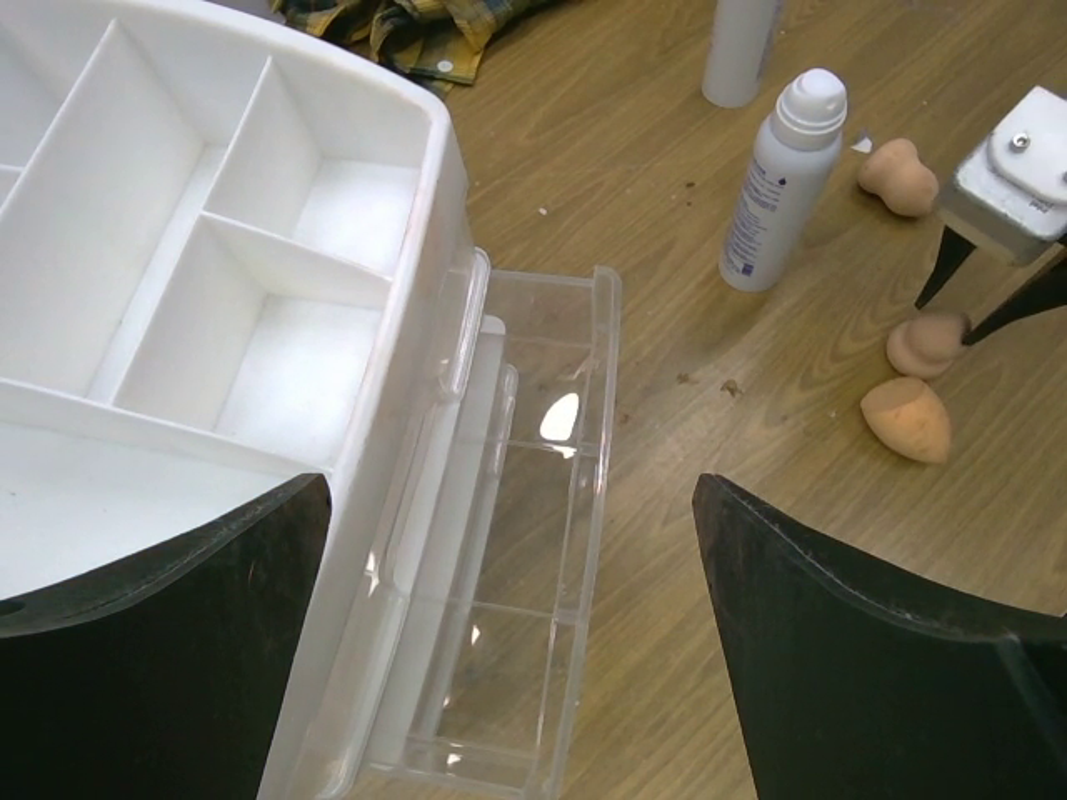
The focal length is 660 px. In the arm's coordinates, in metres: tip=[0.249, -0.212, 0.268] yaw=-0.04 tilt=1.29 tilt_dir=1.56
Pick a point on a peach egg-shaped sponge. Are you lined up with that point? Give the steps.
Peach egg-shaped sponge: pixel (906, 415)
Where the gripper would land if lowered vertically: (561, 612)
Gap right in the image: about 0.199 m
Gap up in the image: about 0.100 m
Image right, in the arm's axes = (cos(yaw), sin(yaw)) = (cos(-0.04), sin(-0.04)) = (0.999, -0.040)
Image up, in the arm's axes = (-sin(yaw), cos(yaw)) = (0.040, 0.999)
Move = gap right * image right + gap up * image up = 0.199 * (0.999, -0.040) + 0.100 * (0.040, 0.999) = (0.203, 0.092) m
New position = tip + move = (0.249, -0.212) + (0.203, 0.092) = (0.452, -0.120) m
Length of the move = sqrt(0.203^2 + 0.092^2) = 0.223 m
Lined up (within 0.02 m)? 0.223 >= 0.02, so no
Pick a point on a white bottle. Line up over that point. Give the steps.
White bottle: pixel (797, 140)
Where the gripper would land if lowered vertically: (561, 612)
Gap right in the image: about 0.127 m
Gap up in the image: about 0.207 m
Image right, in the arm's axes = (cos(yaw), sin(yaw)) = (cos(-0.04), sin(-0.04)) = (0.999, -0.040)
Image up, in the arm's axes = (-sin(yaw), cos(yaw)) = (0.040, 0.999)
Move = gap right * image right + gap up * image up = 0.127 * (0.999, -0.040) + 0.207 * (0.040, 0.999) = (0.135, 0.202) m
New position = tip + move = (0.249, -0.212) + (0.135, 0.202) = (0.384, -0.010) m
Length of the move = sqrt(0.135^2 + 0.202^2) = 0.243 m
Already lined up (within 0.02 m)? 0.243 >= 0.02, so no
